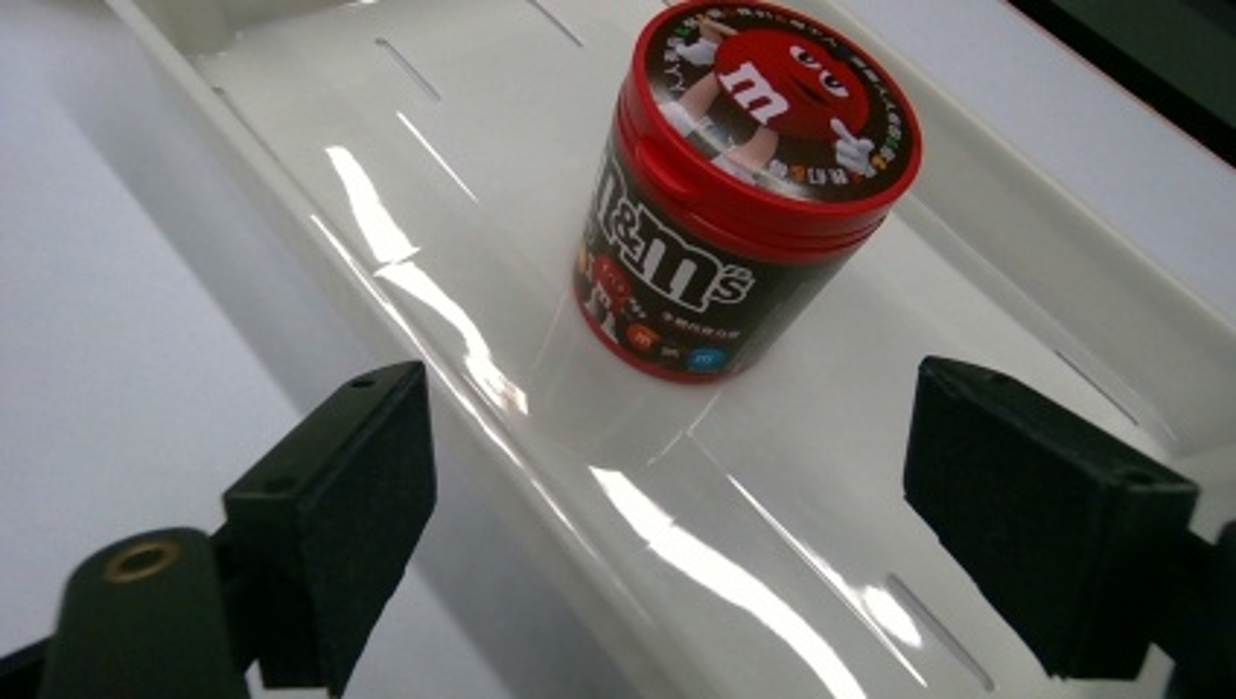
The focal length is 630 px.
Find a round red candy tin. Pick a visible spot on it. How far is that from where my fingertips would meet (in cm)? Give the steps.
Where the fingertips would meet: pixel (666, 397), depth ≈ 11.2 cm
Round red candy tin: pixel (765, 149), depth ≈ 12.0 cm
Forward = object depth - fingertip depth = 12.0 - 11.2 = 0.8 cm
Right of the fingertips ≈ 2.0 cm
Down from the fingertips ≈ -4.7 cm
Distance = sqrt(forward^2 + right^2 + down^2) = sqrt(0.8^2 + 2.0^2 + (-4.7)^2) = 5.2 cm
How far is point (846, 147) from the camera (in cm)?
12.6
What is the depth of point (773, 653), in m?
0.15
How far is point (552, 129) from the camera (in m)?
0.22
